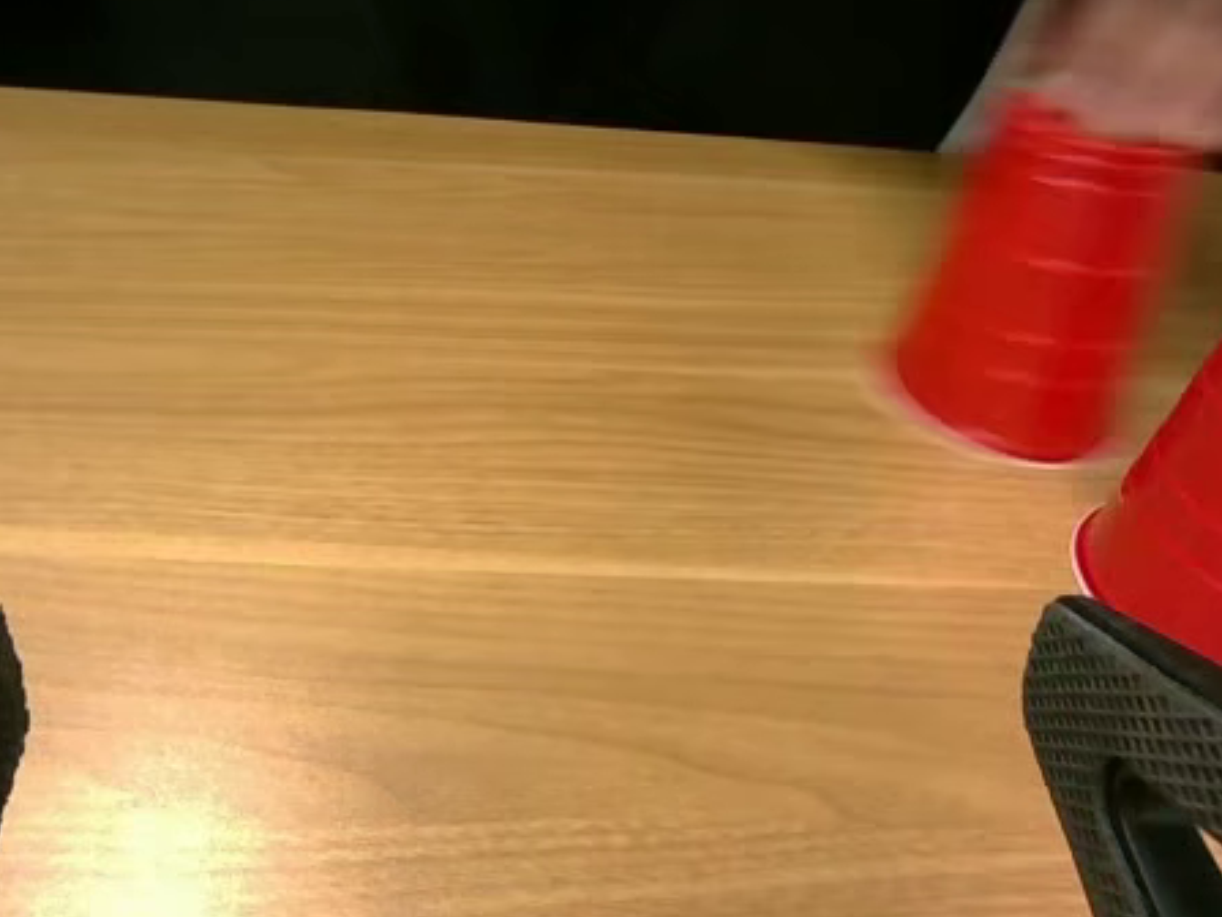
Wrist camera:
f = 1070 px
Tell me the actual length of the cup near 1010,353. It comes to about 114 mm.
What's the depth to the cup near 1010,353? Close to 369 mm.
